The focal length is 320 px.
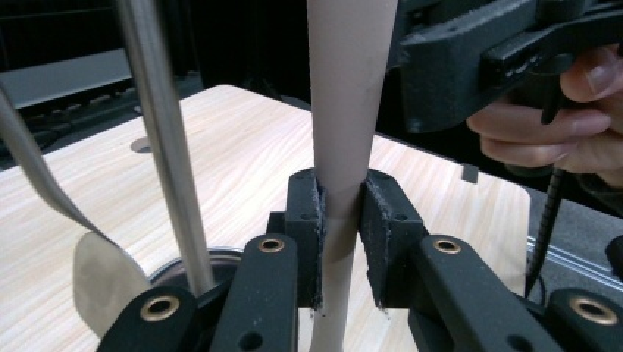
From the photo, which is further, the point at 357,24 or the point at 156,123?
the point at 156,123

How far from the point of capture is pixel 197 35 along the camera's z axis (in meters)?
1.433

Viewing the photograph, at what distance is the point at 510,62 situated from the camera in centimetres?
8.2

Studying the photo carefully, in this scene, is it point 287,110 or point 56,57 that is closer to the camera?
point 287,110

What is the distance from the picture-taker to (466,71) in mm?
77

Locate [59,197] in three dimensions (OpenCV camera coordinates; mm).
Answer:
(-98, 8, 123)

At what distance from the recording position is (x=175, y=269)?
31.0cm

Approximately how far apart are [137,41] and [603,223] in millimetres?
1893

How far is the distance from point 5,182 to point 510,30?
53.3 cm

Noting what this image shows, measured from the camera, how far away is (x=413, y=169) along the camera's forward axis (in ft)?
1.597

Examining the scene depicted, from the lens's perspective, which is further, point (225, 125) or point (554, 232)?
point (554, 232)

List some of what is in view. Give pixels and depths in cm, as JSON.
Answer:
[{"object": "pole", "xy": [166, 147], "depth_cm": 16.3}]

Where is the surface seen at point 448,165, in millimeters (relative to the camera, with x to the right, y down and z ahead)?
(217, -18, 504)

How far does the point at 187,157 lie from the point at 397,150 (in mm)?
409

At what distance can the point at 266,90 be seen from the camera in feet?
5.589

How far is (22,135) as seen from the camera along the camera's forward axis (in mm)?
106

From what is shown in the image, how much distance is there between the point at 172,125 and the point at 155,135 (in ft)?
0.034

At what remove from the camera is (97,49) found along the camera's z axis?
1526mm
